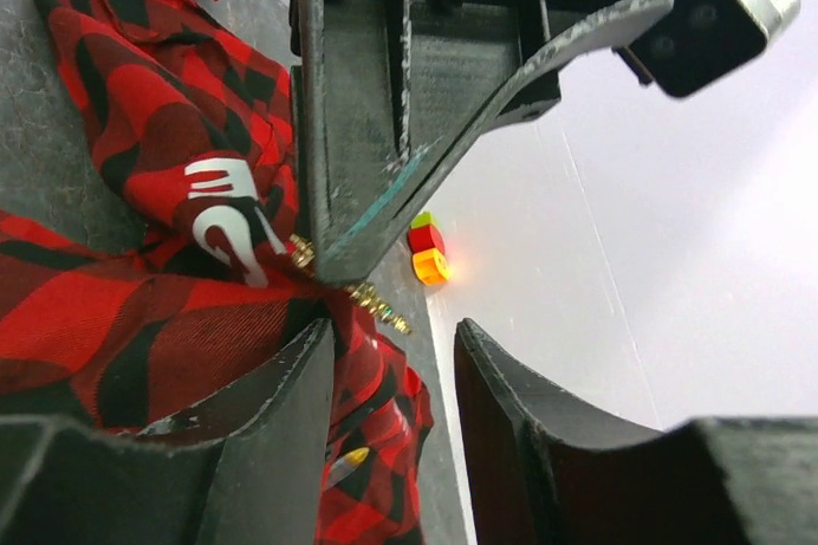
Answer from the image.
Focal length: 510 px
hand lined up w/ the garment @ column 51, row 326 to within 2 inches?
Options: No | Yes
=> No
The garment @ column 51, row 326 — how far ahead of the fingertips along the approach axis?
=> 0.3 inches
